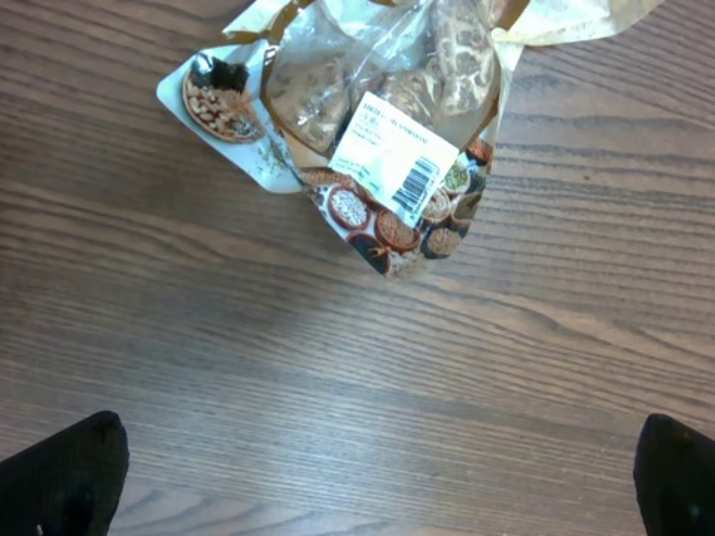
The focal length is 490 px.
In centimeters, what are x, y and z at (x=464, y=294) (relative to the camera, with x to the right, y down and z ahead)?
(6.1, 1.5, 27.6)

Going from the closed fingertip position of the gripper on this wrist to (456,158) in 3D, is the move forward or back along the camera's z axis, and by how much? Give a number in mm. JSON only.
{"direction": "forward", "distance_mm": 116}

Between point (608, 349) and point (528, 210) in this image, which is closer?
point (528, 210)

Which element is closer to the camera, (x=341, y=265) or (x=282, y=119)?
(x=282, y=119)

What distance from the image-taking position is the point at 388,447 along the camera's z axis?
0.298 m

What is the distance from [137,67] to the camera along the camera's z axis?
233mm

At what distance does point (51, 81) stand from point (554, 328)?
296 millimetres

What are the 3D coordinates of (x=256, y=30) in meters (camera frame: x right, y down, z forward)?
(-0.043, -0.103, 0.211)

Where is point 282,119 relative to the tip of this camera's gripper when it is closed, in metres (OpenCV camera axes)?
(-0.034, -0.096, 0.109)

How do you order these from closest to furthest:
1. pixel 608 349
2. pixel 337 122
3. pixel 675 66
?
pixel 337 122 → pixel 675 66 → pixel 608 349

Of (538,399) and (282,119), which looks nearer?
(282,119)

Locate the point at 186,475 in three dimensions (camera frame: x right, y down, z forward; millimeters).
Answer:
(-102, 124, 292)

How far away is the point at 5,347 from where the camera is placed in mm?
262

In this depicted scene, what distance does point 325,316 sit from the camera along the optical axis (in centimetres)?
27.3

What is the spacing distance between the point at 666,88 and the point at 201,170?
0.251 meters

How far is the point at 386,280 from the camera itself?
270 millimetres

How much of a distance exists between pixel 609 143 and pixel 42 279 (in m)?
0.311

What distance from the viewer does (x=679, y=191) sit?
271mm

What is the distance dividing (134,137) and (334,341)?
0.148 m

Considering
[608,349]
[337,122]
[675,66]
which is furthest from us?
[608,349]

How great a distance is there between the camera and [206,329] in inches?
10.59

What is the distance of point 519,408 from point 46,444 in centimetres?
27.3

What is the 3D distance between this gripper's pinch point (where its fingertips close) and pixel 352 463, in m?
0.221

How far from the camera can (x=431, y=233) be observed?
21.8cm

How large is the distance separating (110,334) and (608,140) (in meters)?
0.291

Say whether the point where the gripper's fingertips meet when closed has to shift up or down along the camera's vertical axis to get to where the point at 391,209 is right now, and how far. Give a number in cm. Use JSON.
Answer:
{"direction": "up", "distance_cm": 6.0}

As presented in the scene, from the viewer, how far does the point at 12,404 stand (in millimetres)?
271
